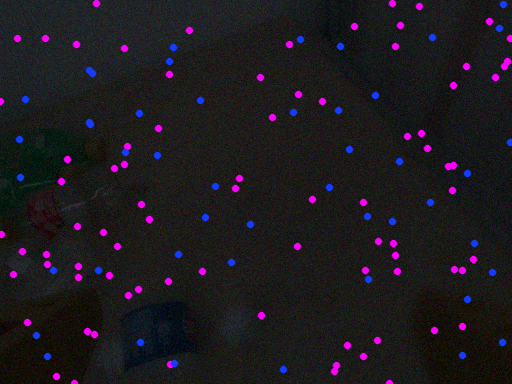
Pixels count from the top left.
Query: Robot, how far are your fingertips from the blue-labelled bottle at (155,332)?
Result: 18.0 cm
